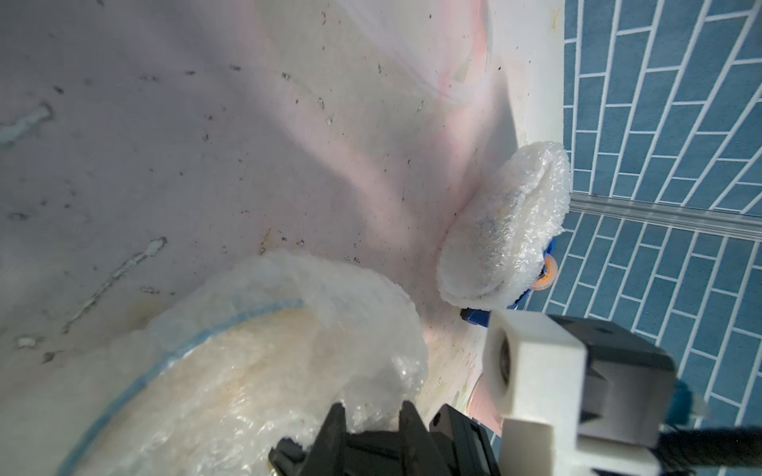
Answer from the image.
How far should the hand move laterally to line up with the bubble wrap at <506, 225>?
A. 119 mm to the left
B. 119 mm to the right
B. 119 mm to the right
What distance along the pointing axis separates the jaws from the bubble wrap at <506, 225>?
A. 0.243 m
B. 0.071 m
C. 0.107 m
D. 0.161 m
D. 0.161 m
